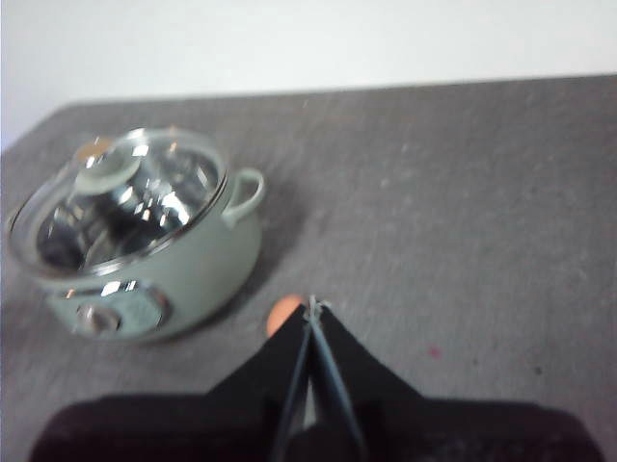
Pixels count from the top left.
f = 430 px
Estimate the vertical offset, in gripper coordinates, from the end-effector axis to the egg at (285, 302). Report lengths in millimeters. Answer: down by 159
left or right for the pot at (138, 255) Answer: left
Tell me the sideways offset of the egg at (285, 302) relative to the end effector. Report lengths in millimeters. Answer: left by 30
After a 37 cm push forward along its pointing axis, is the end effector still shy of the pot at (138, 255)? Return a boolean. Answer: false
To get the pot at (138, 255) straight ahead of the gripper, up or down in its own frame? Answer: down
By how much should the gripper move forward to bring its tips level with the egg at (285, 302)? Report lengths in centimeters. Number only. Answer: 27.3
